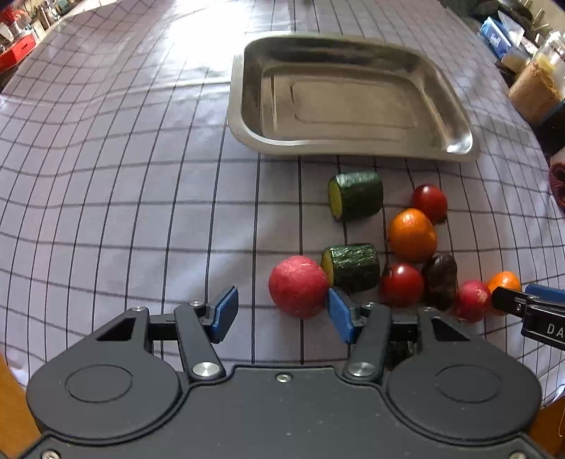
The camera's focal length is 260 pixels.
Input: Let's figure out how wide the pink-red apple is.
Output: around 3.7 cm
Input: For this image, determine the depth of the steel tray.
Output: around 19.5 cm
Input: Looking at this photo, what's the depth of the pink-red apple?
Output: around 15.3 cm
